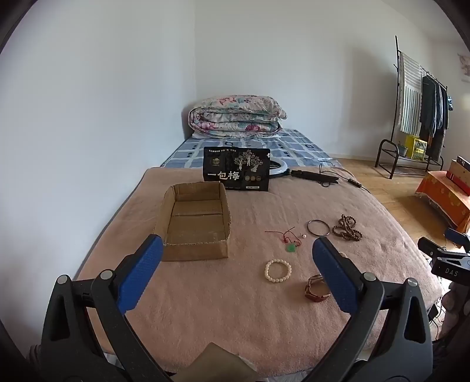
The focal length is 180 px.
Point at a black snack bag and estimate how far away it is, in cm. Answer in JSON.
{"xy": [242, 169], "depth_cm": 62.9}
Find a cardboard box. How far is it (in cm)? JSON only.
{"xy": [193, 224], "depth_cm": 47.4}
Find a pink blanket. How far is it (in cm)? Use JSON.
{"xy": [193, 304], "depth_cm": 28.1}
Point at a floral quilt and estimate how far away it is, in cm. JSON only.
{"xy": [232, 115], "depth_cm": 129.2}
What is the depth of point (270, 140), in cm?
133.2
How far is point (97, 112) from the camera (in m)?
0.389
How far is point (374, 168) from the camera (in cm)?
173.5
